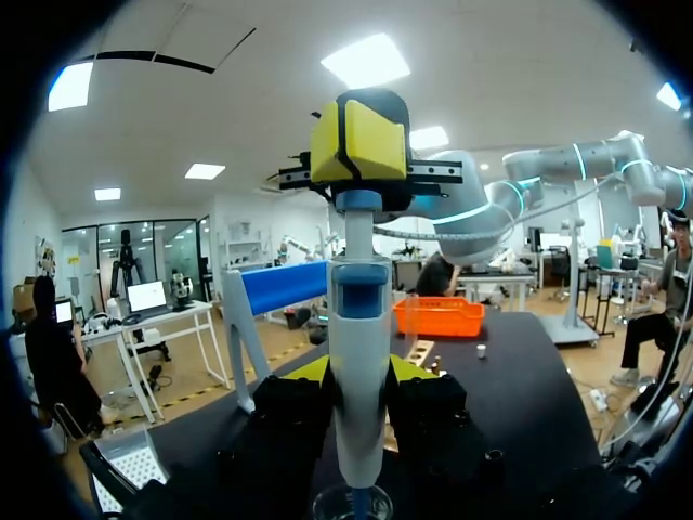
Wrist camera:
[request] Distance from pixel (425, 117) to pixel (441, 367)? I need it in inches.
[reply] About 113.5 in
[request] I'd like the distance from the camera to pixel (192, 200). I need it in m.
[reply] About 4.162 m
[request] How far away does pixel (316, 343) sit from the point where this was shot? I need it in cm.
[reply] About 179.8 cm
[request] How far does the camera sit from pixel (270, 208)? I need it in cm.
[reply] About 518.5 cm
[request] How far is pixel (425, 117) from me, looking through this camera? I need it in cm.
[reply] About 230.8 cm
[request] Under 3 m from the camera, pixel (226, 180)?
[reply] No
